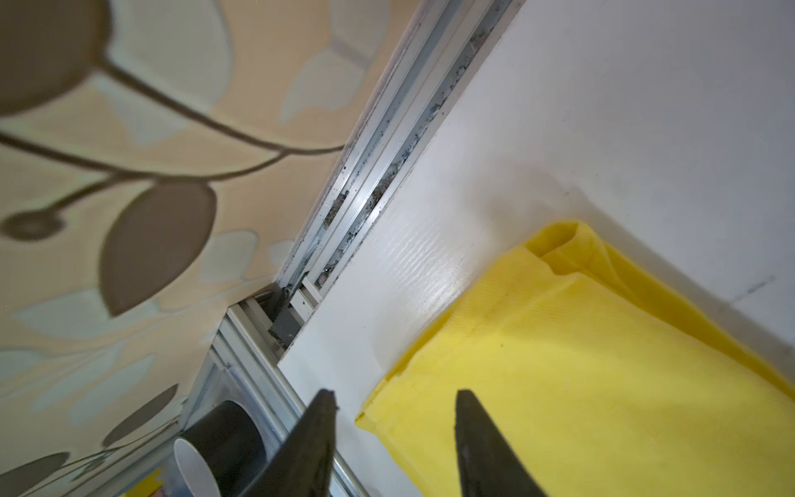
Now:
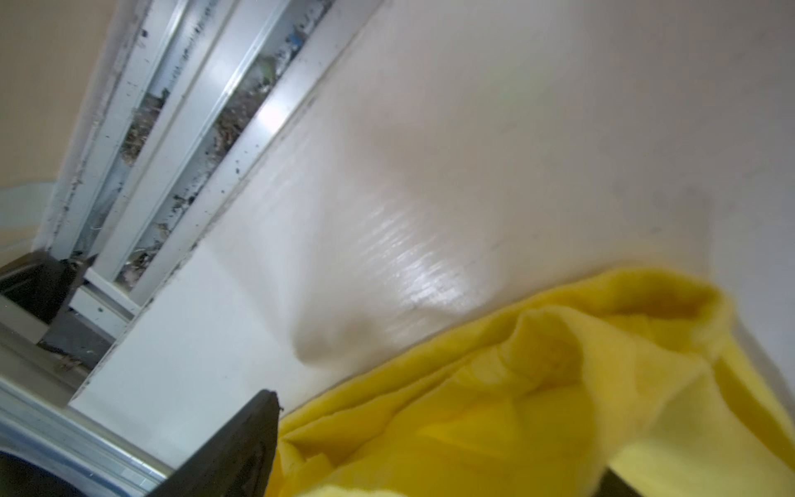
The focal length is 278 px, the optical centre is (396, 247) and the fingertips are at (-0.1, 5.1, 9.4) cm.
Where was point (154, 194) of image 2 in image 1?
[338, 237]
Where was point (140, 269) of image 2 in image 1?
[327, 276]
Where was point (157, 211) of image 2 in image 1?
[340, 242]
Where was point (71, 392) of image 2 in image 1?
[278, 359]
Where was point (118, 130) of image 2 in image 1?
[325, 211]
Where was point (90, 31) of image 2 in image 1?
[327, 170]
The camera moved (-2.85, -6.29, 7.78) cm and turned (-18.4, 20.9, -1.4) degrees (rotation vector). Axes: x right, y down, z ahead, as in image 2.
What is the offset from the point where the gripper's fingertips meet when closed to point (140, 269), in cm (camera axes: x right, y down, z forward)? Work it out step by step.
Match in image 1: (327, 276)
Lens distortion: small
Corrected for the turn = (327, 276) rotated by (18.4, -20.9, 1.4) degrees = (199, 178)
Parallax in y = 178 - 269 = -91 px
Pixels from centre = 178 - 247 = -69 px
Depth = (focal length * move down - pixels from centre * move ahead) / parallax = (278 * (-6.29) - (-69) * 7.78) / (-91) = (-1748.62 - (-536.82)) / (-91) = -1211.8 / (-91) = 13.3 cm
Right of the camera = (x - centre x) * depth / focal length = (140 - 396) * 13.3 / 278 = -12.2 cm
Down from the camera = (y - centre y) * depth / focal length = (269 - 247) * 13.3 / 278 = 1.1 cm
Offset = (right, down, depth) - fingertips = (-12.2, 1.1, 13.3) - (-0.1, 5.1, 9.4) = (-12.1, -4.0, 3.9) cm
Would the fingertips close on that exact spot? no
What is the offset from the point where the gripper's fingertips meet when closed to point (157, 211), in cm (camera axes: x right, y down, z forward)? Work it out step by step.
Match in image 1: (340, 242)
Lens distortion: small
Corrected for the turn = (340, 242) rotated by (18.4, -20.9, 1.4) degrees = (212, 136)
Parallax in y = 136 - 211 = -75 px
Pixels from centre = 136 - 247 = -111 px
Depth = (focal length * move down - pixels from centre * move ahead) / parallax = (278 * (-6.29) - (-111) * 7.78) / (-75) = (-1748.62 - (-863.58)) / (-75) = -885.04 / (-75) = 11.8 cm
Right of the camera = (x - centre x) * depth / focal length = (157 - 396) * 11.8 / 278 = -10.1 cm
Down from the camera = (y - centre y) * depth / focal length = (211 - 247) * 11.8 / 278 = -1.5 cm
Offset = (right, down, depth) - fingertips = (-10.1, -1.5, 11.8) - (-0.1, 5.1, 9.4) = (-10.0, -6.6, 2.4) cm
Would the fingertips close on that exact spot? no
